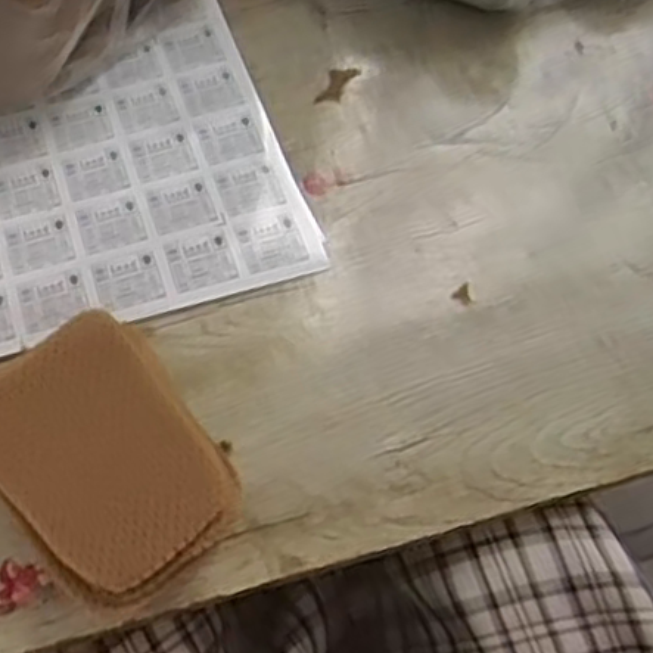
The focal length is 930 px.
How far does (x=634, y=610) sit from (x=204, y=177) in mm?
326

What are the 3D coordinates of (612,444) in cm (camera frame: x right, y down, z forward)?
(14.8, 5.8, 54.6)

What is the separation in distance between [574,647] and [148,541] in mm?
221

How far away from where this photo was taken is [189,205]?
56.9 centimetres

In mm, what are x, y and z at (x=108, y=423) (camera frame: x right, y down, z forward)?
(-108, 47, 459)

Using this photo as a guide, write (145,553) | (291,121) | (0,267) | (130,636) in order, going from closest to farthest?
(145,553) → (130,636) → (0,267) → (291,121)

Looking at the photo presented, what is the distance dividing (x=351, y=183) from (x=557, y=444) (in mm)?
191

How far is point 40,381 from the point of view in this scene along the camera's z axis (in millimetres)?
464

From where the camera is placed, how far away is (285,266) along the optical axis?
22.19 inches

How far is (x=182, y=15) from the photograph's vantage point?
2.073 ft

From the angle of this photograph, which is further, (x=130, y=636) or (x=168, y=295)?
(x=168, y=295)

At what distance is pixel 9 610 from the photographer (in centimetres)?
46.2

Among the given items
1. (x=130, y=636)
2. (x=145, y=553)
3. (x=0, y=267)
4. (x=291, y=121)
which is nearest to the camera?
(x=145, y=553)

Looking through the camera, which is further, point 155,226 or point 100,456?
point 155,226

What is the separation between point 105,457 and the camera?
453 millimetres

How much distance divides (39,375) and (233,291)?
0.441 feet

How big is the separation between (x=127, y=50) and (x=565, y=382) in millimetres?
348

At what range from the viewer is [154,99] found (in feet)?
1.973

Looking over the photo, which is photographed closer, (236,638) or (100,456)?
(100,456)

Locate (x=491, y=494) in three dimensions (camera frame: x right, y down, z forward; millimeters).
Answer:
(82, 84, 527)

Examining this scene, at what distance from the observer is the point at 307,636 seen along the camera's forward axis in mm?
541

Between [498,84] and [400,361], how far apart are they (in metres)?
0.227

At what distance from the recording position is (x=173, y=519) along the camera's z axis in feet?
1.468
